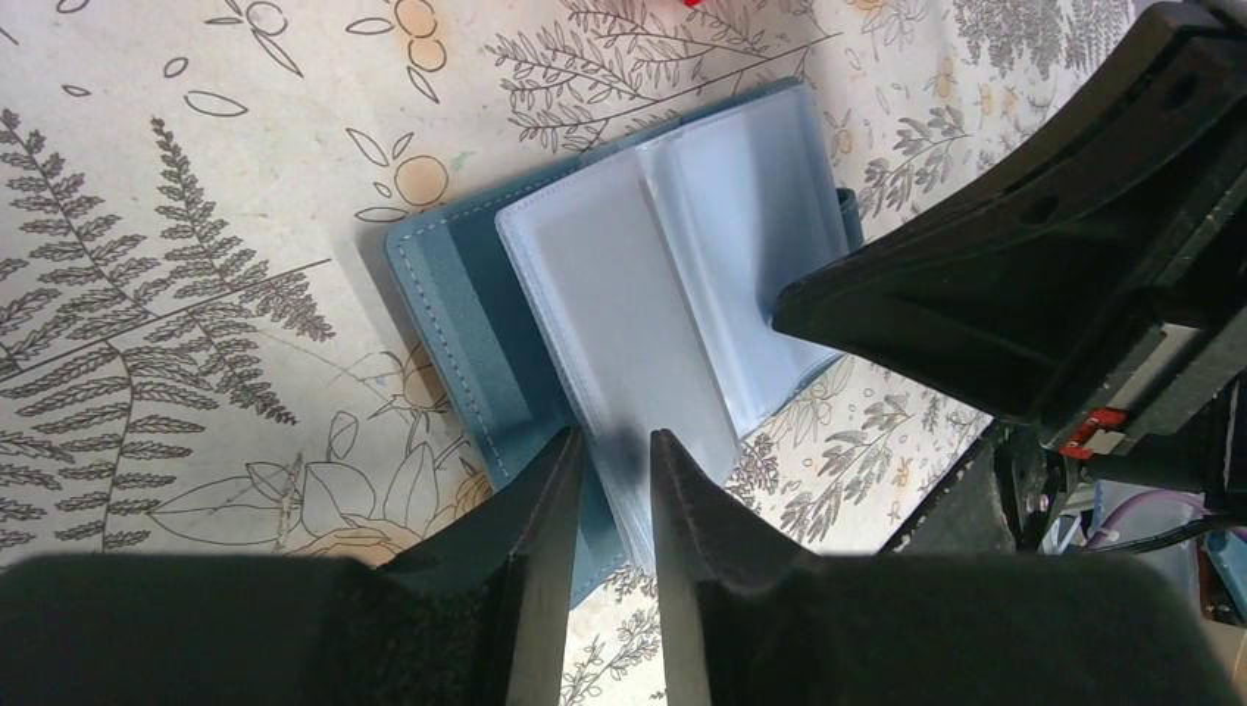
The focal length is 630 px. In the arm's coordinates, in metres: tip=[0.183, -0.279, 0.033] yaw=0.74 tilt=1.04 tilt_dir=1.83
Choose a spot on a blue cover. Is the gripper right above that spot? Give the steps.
Blue cover: pixel (443, 246)
Where the gripper would land: (557, 429)
Offset right in the image ≈ -0.037 m
Offset up in the image ≈ 0.044 m
Image right, in the arm's axes = (cos(yaw), sin(yaw)) = (cos(0.74), sin(0.74)) = (0.738, 0.674)
Image up, in the arm's axes = (-sin(yaw), cos(yaw)) = (-0.674, 0.738)
Move = offset right · image right + offset up · image up = -0.037 · (0.738, 0.674) + 0.044 · (-0.674, 0.738) = (-0.057, 0.008) m
Target = tip + move = (0.183, -0.279) + (-0.057, 0.008) = (0.126, -0.271) m
Distance to move = √((-0.057)² + 0.008²) = 0.058 m
Lined up (within 0.02 m)? 0.058 ≥ 0.02, so no
